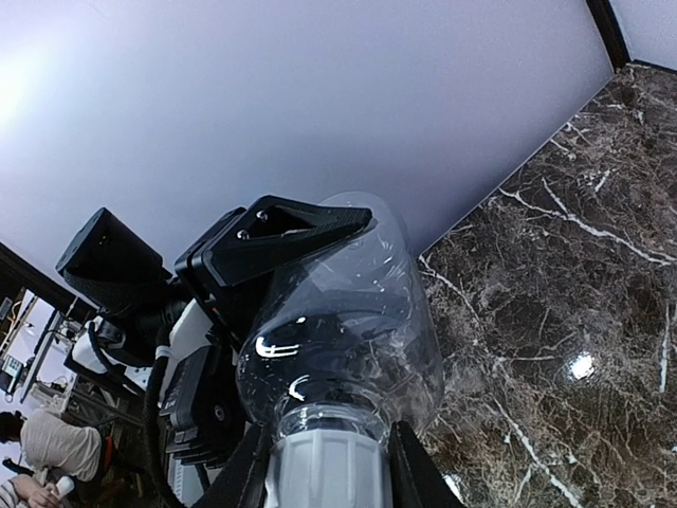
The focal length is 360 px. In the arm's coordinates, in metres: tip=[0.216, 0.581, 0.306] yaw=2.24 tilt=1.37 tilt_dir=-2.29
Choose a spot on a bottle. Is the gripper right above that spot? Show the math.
Bottle: at (340, 362)
Where the gripper would land: (330, 438)
Gap right in the picture ≈ 0.007 m
Gap up in the picture ≈ 0.022 m
Picture right, in the arm's axes = (cos(yaw), sin(yaw)) = (cos(2.24), sin(2.24)) = (-0.620, 0.784)
Picture up, in the arm's axes = (-sin(yaw), cos(yaw)) = (-0.784, -0.620)
Move = gap right · picture right + gap up · picture up = 0.007 · (-0.620, 0.784) + 0.022 · (-0.784, -0.620) = (-0.022, -0.008) m
New position = tip + move = (0.216, 0.581) + (-0.022, -0.008) = (0.194, 0.573) m
Distance to move = √((-0.022)² + (-0.008)²) = 0.023 m
Lined up (within 0.02 m)? 0.023 ≥ 0.02, so no
